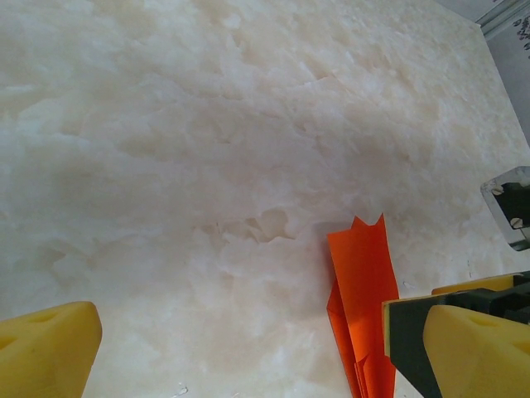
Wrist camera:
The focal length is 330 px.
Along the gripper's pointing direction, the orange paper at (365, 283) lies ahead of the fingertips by 148 millimetres.
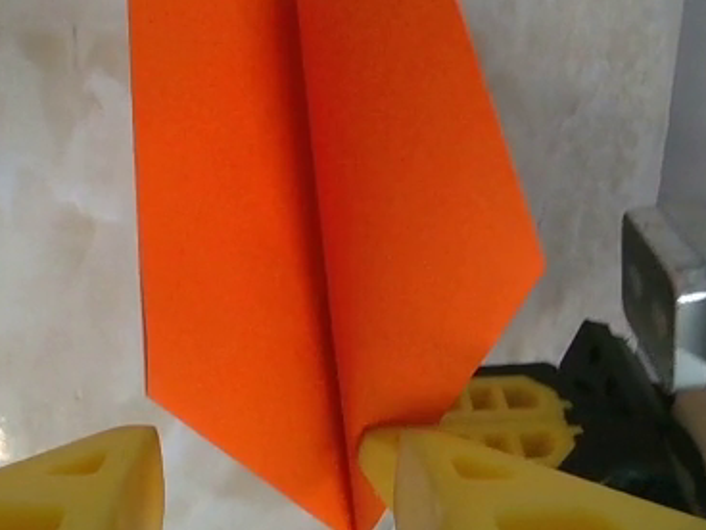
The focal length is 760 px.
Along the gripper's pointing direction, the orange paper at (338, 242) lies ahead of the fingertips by 114 millimetres.
